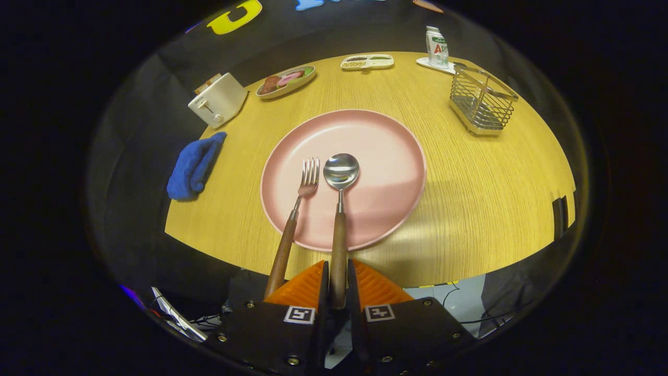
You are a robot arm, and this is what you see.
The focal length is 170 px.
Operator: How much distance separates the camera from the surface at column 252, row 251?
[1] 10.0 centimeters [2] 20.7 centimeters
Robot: 2
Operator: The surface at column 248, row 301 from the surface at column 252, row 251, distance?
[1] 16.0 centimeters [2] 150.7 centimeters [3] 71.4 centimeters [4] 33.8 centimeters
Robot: 1
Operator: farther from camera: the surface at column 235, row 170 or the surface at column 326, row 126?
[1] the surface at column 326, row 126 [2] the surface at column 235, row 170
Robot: 2
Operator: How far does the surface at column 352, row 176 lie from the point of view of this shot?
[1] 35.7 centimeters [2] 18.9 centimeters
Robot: 2
